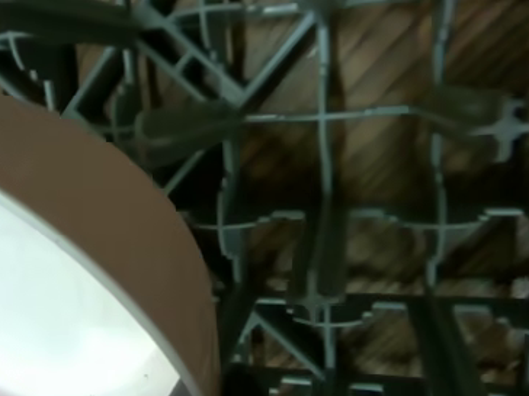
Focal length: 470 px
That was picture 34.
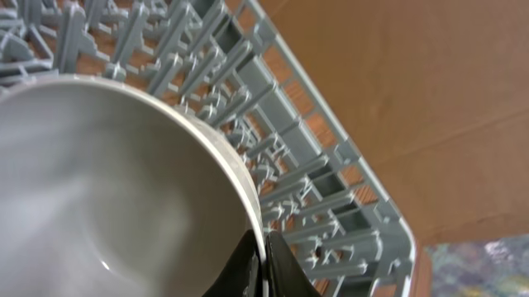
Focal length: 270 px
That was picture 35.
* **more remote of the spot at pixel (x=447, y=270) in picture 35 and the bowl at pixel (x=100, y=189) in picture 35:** the spot at pixel (x=447, y=270) in picture 35
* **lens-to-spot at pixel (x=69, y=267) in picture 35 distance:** 12 cm
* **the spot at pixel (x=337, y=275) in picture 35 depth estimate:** 32 cm
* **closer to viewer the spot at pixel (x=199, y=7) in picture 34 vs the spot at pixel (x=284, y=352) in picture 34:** the spot at pixel (x=199, y=7) in picture 34
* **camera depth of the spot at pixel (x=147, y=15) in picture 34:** 18 cm
